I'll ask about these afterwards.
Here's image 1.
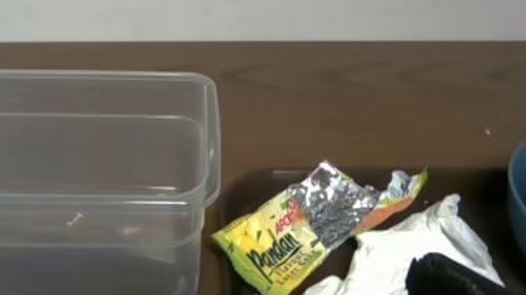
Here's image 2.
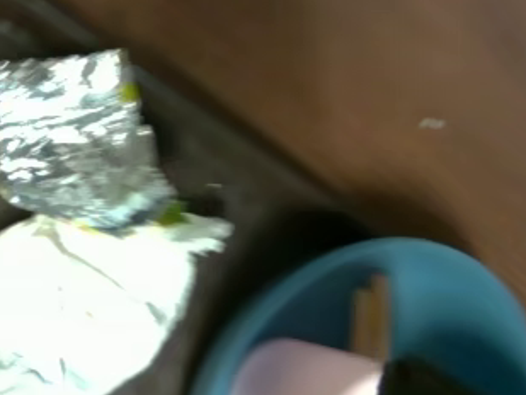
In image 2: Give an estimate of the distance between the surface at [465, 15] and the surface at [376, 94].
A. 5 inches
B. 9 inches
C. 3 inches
C
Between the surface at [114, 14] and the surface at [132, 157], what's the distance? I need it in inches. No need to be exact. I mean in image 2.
3 inches
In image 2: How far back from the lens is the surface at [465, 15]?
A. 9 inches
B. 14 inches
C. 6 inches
B
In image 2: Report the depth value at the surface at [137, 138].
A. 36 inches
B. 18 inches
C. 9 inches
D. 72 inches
C
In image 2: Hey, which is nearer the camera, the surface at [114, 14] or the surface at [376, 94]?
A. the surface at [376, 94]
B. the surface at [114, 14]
B
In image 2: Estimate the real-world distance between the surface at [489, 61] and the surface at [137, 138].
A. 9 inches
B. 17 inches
A
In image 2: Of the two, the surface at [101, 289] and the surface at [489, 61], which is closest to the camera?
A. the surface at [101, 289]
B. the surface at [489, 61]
A
